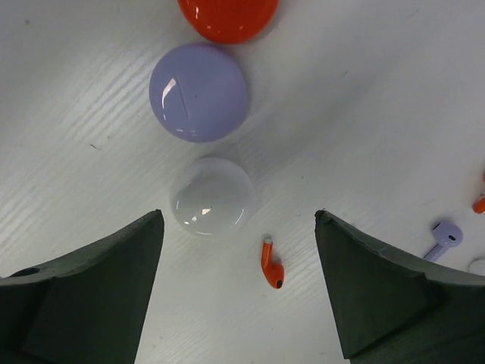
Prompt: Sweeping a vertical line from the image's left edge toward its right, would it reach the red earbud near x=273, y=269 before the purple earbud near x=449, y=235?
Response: yes

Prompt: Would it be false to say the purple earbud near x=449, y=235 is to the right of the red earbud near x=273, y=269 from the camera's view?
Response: no

